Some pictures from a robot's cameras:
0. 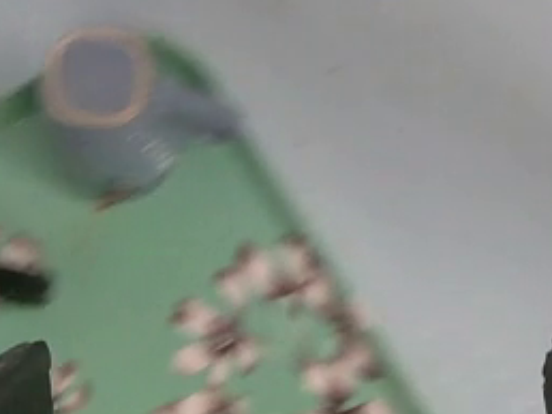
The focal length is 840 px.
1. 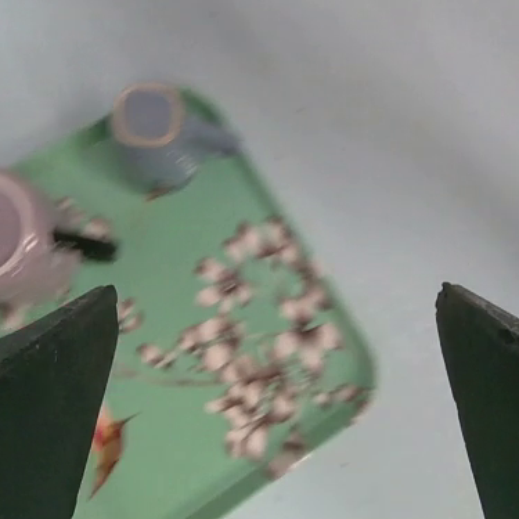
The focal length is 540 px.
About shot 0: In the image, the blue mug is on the left.
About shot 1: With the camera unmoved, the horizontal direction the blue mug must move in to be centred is right.
